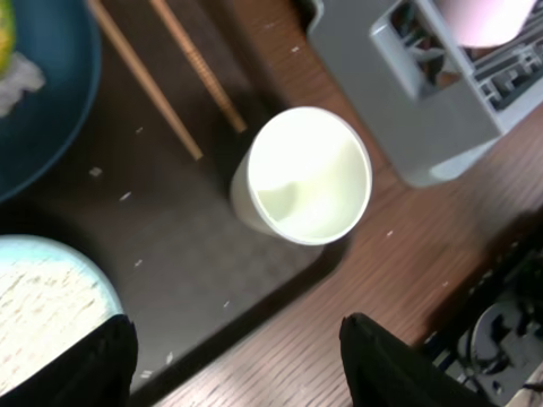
Looking at the picture, is the pale pinkish cup near (485, 22) down or up from the rice near (27, 306)? Just say which.
up
I'm trying to figure out the layout here. Is the pale pinkish cup near (485, 22) on the left or the right of the rice near (27, 306) in the photo?
right
